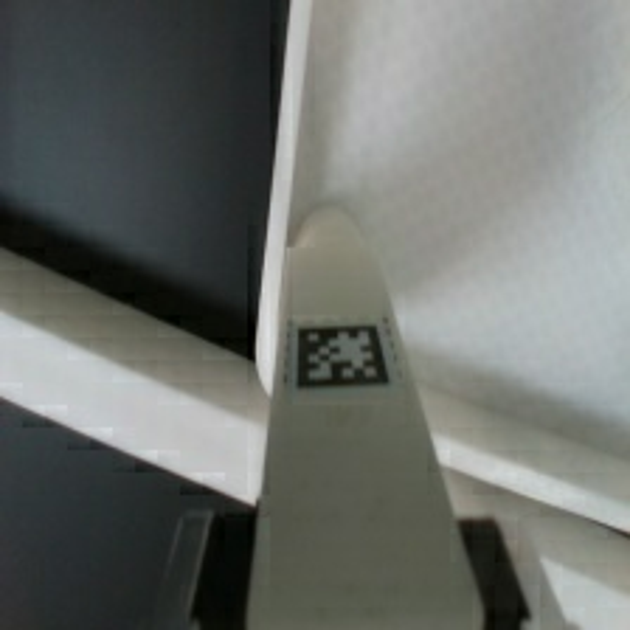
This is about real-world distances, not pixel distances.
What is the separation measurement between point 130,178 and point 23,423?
82mm

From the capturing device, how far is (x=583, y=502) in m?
0.18

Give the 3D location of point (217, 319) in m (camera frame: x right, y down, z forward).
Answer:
(-0.043, 0.002, 0.189)

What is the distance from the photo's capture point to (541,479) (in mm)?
180

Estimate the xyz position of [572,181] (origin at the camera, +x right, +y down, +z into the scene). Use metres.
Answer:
(0.100, -0.029, 0.177)

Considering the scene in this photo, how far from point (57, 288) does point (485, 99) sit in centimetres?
17.3

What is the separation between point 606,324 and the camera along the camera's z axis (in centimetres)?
18.9

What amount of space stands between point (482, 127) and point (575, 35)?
3.8cm

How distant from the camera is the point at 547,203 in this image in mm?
179

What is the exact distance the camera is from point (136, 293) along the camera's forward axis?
18.7cm

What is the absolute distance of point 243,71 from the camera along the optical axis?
6.69 inches

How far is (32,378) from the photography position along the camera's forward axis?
0.549 feet

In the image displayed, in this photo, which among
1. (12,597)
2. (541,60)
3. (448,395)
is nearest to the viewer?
(541,60)

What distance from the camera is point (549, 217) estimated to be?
18.0 centimetres

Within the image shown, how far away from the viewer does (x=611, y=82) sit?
0.558 ft

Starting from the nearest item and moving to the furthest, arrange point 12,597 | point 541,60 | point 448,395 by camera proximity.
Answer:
1. point 541,60
2. point 448,395
3. point 12,597

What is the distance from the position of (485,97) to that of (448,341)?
58mm

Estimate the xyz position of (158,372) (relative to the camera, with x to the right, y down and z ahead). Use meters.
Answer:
(-0.062, 0.014, 0.171)

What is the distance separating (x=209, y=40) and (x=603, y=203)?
0.16 m

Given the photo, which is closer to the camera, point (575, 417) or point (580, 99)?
point (580, 99)

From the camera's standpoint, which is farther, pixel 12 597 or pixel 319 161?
pixel 12 597
